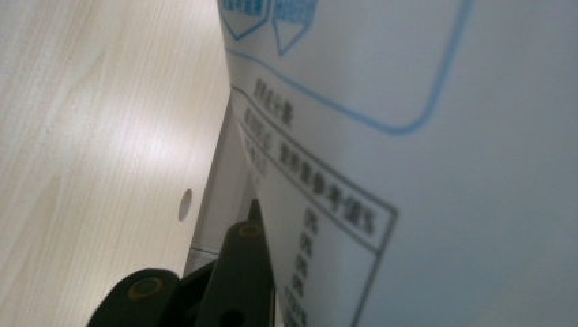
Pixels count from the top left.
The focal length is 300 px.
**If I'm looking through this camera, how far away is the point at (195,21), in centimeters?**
Around 34.0 centimeters

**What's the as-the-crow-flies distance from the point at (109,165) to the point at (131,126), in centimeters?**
Around 4.0 centimeters

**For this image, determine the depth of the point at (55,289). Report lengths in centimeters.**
Around 20.5 centimeters

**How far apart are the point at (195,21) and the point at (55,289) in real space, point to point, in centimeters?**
Around 29.1 centimeters

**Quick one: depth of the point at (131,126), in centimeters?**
Around 25.5 centimeters

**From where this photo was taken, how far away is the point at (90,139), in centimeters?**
Around 20.5 centimeters

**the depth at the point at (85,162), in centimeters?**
Around 20.6 centimeters

